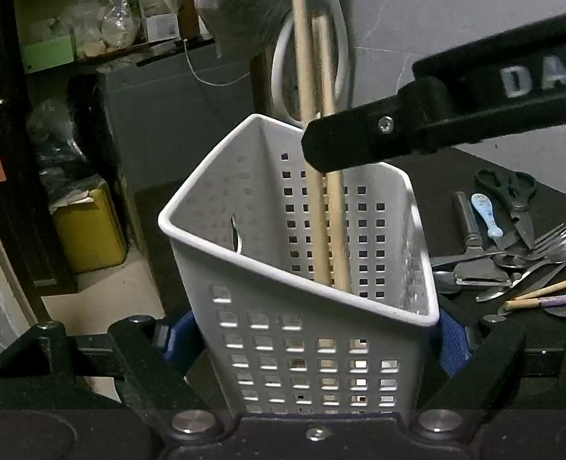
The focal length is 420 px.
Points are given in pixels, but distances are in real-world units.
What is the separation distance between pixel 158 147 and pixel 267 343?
1.16 metres

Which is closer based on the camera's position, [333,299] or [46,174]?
[333,299]

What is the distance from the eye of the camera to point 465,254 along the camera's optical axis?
366 millimetres

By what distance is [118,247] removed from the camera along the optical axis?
1714 mm

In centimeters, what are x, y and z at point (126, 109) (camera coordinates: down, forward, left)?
(-33.6, 111.8, 45.6)

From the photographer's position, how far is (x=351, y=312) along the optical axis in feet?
0.37

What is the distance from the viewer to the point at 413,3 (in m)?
0.60

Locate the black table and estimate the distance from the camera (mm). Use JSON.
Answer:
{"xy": [431, 183], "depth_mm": 524}

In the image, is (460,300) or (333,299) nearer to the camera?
(333,299)

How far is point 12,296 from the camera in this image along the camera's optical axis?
0.82 meters

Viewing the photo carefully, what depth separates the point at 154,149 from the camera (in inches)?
46.89

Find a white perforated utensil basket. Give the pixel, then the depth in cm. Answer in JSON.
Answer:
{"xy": [313, 318], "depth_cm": 11.7}

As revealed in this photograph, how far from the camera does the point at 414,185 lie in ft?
1.72

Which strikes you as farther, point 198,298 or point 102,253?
point 102,253

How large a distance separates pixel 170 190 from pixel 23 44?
1683 mm

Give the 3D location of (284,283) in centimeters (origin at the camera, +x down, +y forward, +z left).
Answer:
(1.4, 11.0, 0.0)

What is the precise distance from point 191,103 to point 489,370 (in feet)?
3.88

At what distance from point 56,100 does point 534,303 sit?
193.1cm

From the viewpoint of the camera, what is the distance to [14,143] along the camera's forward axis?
4.424ft
